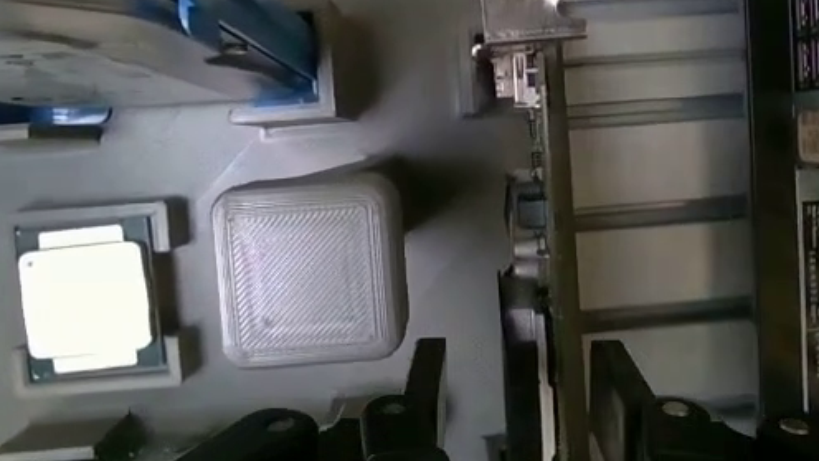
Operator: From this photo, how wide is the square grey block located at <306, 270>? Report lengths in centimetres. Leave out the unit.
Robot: 2.9
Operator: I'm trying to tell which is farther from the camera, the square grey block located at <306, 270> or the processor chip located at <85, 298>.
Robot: processor chip
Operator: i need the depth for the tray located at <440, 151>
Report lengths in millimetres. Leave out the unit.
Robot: 243
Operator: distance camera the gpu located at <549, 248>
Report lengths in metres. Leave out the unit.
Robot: 0.163
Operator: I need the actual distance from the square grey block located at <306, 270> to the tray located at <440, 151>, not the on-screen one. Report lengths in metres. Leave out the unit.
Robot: 0.145
